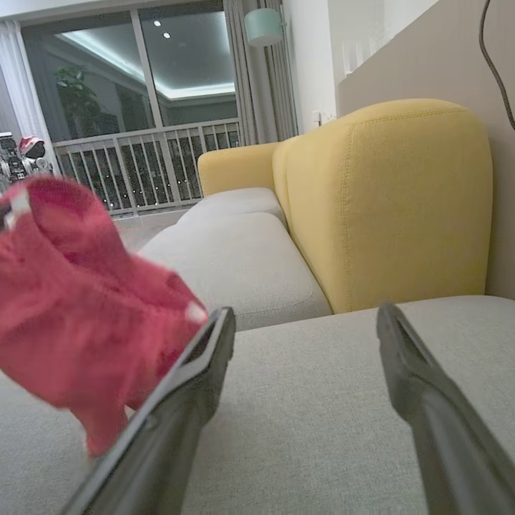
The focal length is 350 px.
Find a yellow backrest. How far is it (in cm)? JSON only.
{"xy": [383, 181], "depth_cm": 60.9}
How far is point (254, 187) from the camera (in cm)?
290.4
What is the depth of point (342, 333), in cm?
47.8
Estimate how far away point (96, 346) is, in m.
0.212
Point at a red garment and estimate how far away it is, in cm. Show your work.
Location: (85, 317)
Edges: (7, 374), (124, 250)
Size in the image = √((124 − 7)² + (374 − 250)²) = 170 px
True size ≈ 10.0 cm
Distance = focal length × true size ÷ size in the image = 350 × 10.0 ÷ 170 = 20.6 cm
